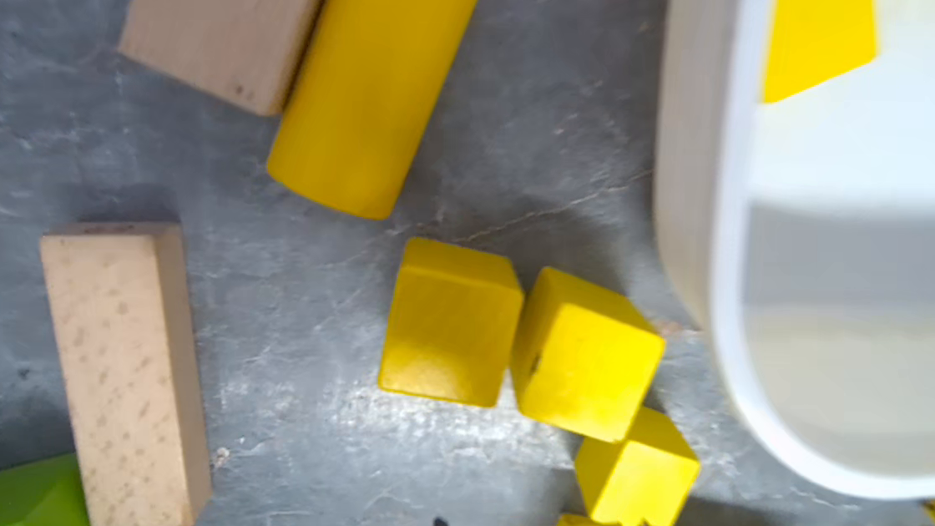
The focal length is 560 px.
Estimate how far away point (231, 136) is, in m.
0.142
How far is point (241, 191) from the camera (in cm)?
14.6
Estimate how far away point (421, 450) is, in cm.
17.2
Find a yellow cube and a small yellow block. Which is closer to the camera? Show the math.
Yellow cube: at (637, 476), depth ≈ 15.7 cm
Small yellow block: at (459, 295), depth ≈ 13.0 cm
Depths: 13.0 < 15.7
Closer to the camera: small yellow block
